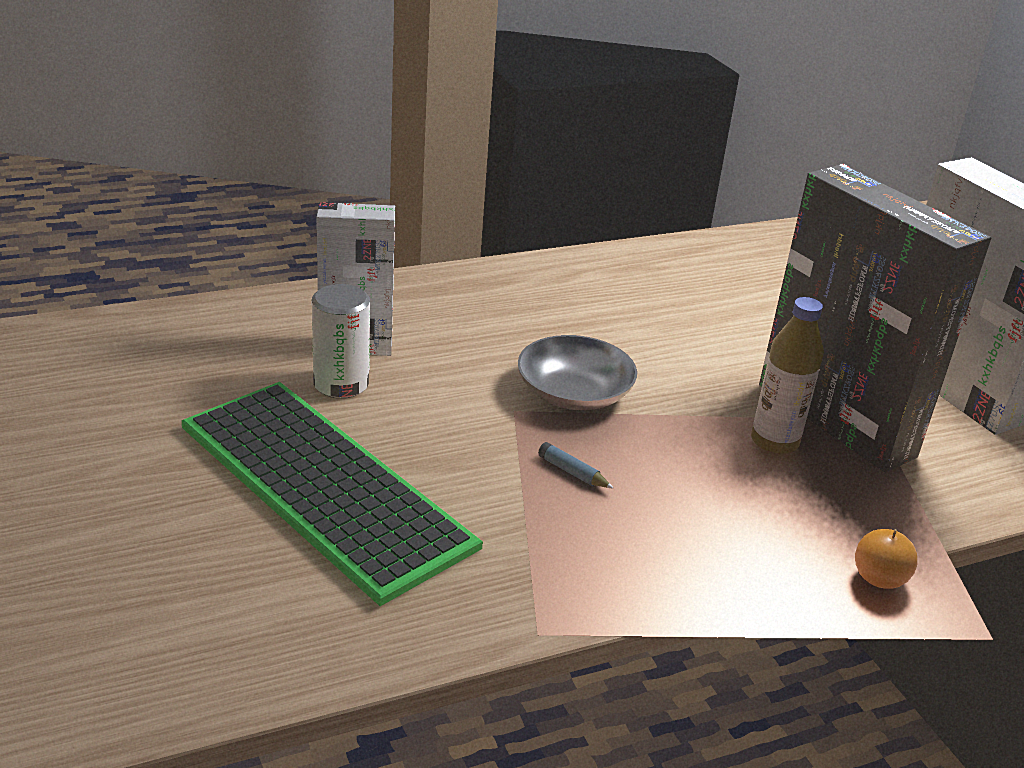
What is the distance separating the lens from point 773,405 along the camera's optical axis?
53.11 inches

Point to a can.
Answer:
(341, 340)

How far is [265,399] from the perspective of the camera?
1362 millimetres

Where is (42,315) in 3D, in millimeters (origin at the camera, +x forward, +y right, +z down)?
(1504, -594, -87)

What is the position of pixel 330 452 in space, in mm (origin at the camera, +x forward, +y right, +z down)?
(1288, -197, 74)

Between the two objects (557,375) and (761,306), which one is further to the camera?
(761,306)

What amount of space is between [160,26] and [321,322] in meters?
2.827

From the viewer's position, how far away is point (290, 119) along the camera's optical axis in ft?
12.870

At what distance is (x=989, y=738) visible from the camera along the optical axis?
2141 millimetres

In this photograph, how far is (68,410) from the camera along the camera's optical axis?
4.406ft

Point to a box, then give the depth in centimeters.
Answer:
(360, 259), 140.9 centimeters

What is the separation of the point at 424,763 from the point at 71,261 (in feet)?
6.842

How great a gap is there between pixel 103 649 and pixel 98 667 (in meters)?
0.021

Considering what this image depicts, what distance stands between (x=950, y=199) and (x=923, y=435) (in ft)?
0.952

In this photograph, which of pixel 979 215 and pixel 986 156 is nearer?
pixel 979 215

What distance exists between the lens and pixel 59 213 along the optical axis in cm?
377.0

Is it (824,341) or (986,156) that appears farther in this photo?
(986,156)

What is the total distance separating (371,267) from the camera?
4.644 ft

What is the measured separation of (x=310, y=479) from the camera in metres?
1.247
